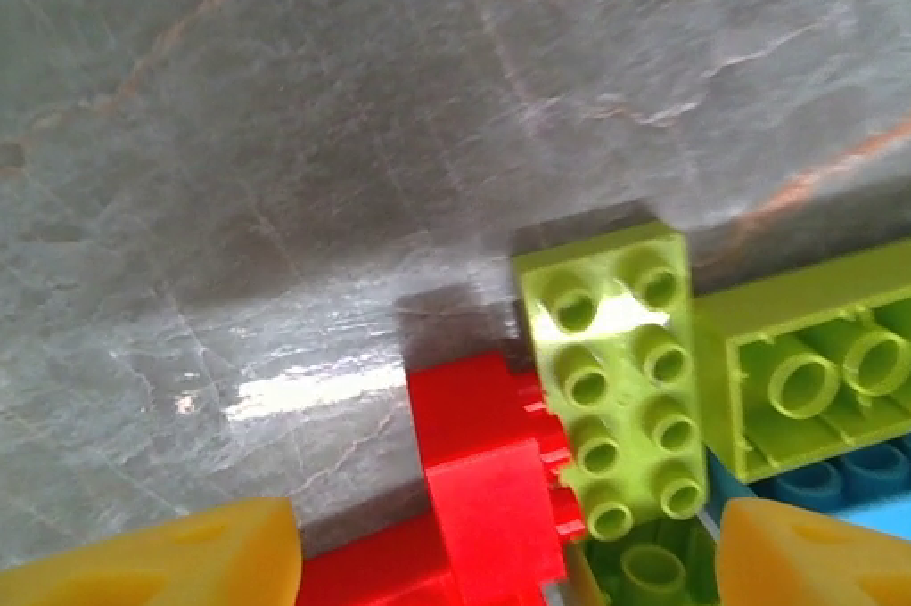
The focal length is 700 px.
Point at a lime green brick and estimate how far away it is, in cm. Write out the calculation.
Pixel: (607, 296)
Edge pixels: (546, 400), (694, 367)
Apparent size = √((694 − 546)² + (400 − 367)²) = 152 px
True size ≈ 2.9 cm
Depth = focal length × true size / apparent size = 700 × 2.9 / 152 = 13.4 cm
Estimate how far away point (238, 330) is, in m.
0.128
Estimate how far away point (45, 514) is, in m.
0.133
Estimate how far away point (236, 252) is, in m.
0.124
